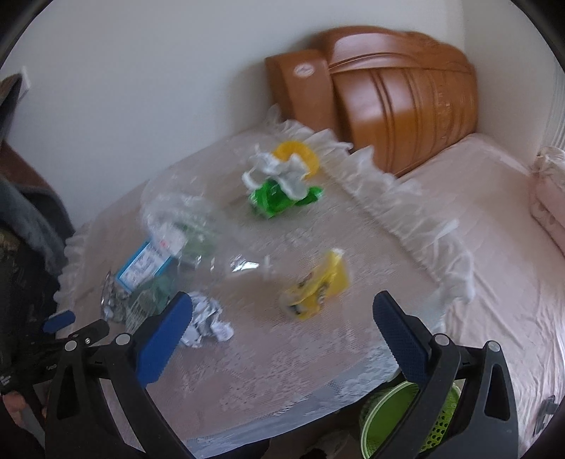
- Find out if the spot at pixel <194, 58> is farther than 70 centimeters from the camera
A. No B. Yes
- A. No
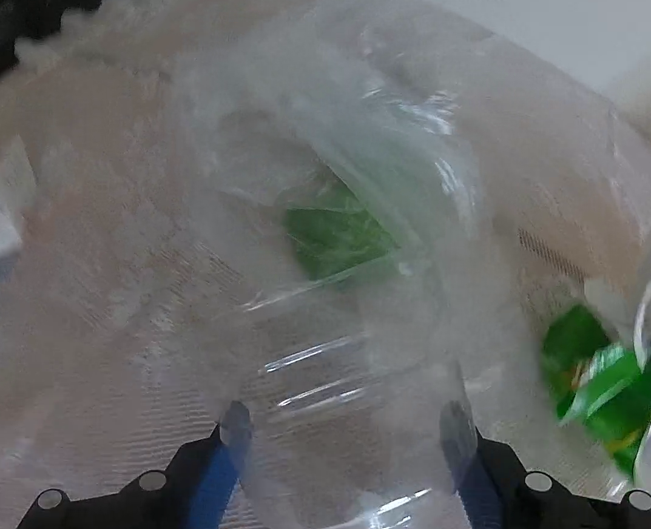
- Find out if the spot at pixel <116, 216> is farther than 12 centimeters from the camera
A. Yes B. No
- A. Yes
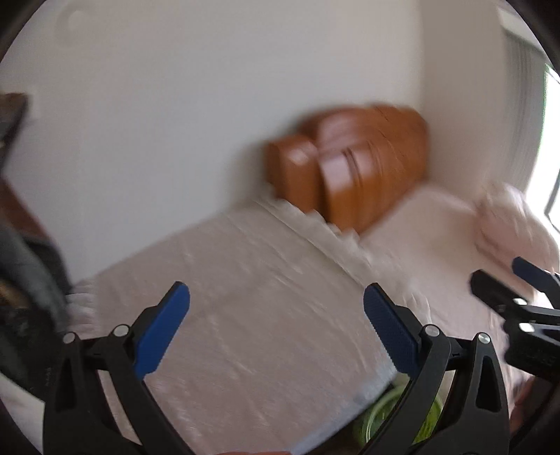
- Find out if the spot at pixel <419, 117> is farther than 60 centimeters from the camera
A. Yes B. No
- A. Yes
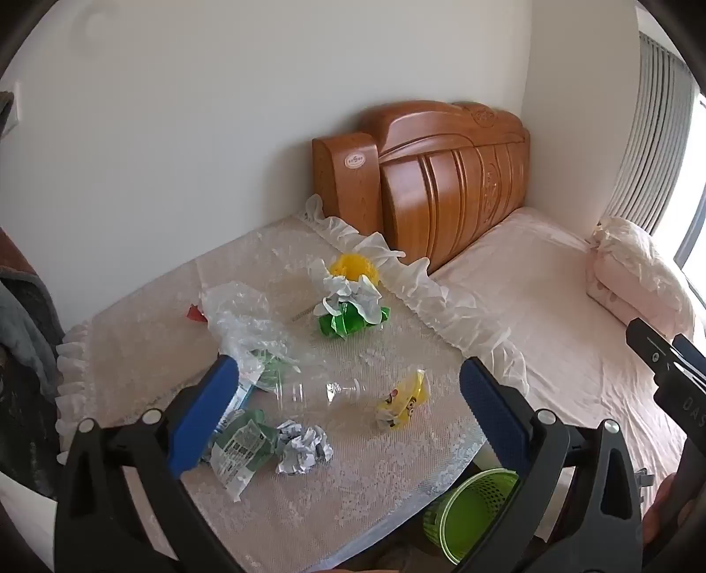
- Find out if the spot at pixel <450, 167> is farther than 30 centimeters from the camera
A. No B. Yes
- B. Yes
